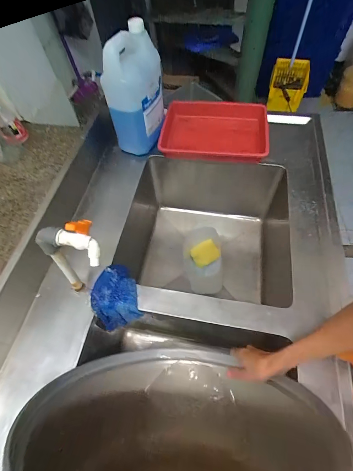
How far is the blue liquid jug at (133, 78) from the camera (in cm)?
69.3
